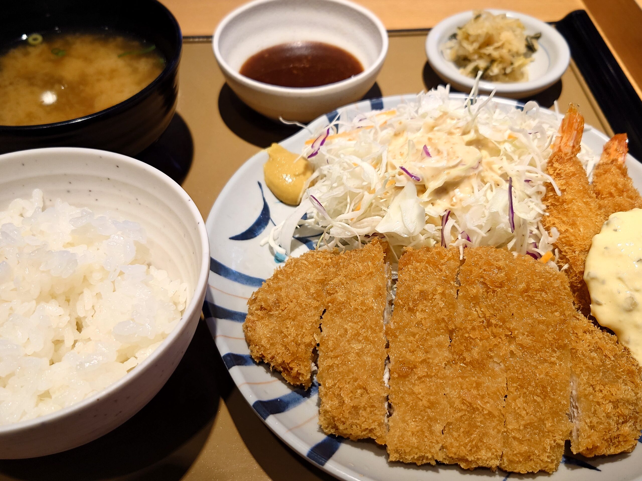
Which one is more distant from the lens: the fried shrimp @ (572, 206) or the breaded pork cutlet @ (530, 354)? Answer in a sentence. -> The fried shrimp lies farther out.
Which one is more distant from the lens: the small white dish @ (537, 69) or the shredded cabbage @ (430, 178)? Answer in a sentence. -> The small white dish lies farther out.
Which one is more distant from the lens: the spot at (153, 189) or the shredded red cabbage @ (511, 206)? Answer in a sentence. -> The shredded red cabbage @ (511, 206) lies farther out.
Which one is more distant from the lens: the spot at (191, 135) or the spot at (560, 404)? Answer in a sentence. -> The spot at (191, 135) lies farther out.
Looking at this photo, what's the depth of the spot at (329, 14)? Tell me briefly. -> 12.0 in from the camera.
